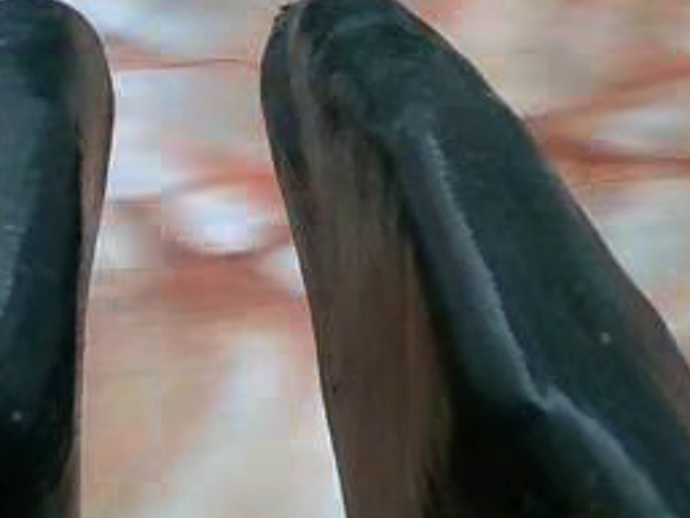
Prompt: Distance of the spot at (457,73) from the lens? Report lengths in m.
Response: Approx. 0.080 m

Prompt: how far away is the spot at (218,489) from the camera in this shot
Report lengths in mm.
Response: Approx. 192 mm

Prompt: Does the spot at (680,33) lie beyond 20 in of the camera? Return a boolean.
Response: False

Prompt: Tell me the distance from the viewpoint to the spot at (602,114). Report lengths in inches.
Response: Approx. 11.4 in

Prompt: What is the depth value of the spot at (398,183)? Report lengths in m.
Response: Approx. 0.069 m

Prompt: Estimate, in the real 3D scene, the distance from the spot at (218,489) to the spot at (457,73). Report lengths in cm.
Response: Approx. 12.8 cm

